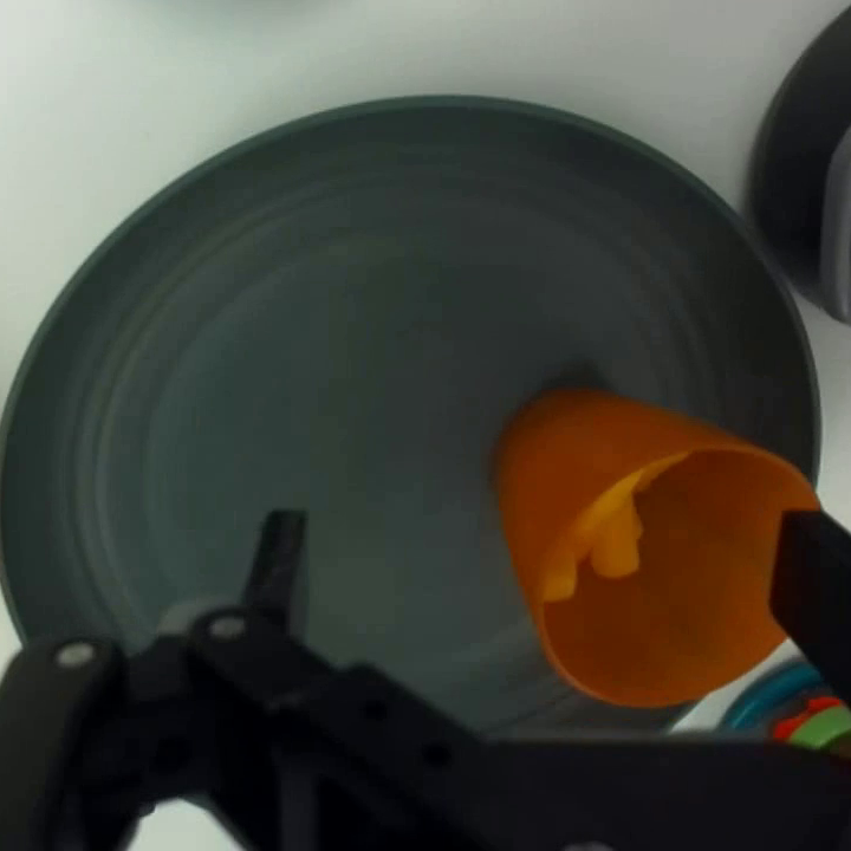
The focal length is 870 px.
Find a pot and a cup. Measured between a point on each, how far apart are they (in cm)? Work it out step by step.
Pot: at (798, 201), depth: about 23.8 cm
Cup: at (573, 473), depth: about 22.9 cm
Offset in the image plane: about 9.8 cm
Depth offset = 23.8 - 22.9 = 0.9 cm
Straight-line distance = sqrt(offset in the image plane^2 + depth offset^2) = sqrt(9.8^2 + 0.9^2) = 9.8 cm
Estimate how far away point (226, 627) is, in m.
0.115
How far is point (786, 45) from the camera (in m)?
0.257
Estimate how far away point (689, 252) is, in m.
0.253
